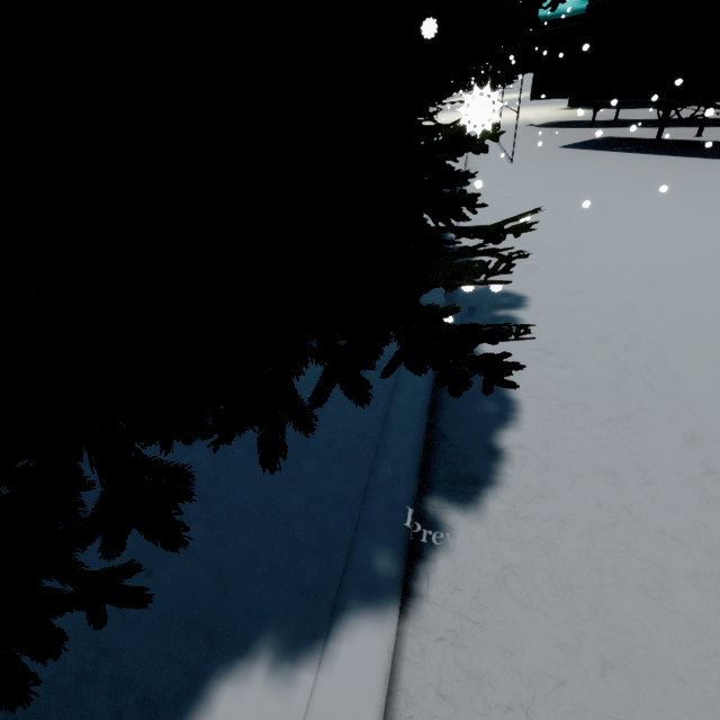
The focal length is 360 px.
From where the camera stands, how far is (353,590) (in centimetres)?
216

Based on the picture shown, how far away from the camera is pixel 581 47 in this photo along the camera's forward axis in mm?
12430

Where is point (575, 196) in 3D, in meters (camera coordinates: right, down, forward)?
(5.37, -4.08, 8.97)

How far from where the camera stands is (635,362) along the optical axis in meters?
3.81

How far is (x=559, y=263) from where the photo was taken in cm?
580

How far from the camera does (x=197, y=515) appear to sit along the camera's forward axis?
2.70 metres

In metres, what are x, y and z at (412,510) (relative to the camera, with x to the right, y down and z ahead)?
(0.37, 1.06, 2.54)

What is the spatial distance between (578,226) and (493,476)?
257 inches

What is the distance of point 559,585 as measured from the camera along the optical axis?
221cm

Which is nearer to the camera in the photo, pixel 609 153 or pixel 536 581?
pixel 536 581

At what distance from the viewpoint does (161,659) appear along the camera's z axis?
2020 mm

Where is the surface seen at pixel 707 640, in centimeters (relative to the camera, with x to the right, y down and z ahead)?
(186, 151, 193)

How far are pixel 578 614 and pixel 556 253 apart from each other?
5602mm

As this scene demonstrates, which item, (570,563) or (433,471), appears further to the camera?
(433,471)

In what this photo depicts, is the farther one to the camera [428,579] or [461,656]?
[428,579]

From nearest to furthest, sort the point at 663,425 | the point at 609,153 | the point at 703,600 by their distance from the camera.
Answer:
1. the point at 703,600
2. the point at 663,425
3. the point at 609,153

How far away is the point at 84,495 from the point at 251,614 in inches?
73.5

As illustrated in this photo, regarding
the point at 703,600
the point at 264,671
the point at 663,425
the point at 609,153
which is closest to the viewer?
the point at 264,671

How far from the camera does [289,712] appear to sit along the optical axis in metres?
1.79

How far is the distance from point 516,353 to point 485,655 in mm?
2888

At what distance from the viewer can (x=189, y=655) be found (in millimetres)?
2021

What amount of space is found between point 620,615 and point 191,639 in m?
2.48

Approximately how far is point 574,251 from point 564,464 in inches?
185
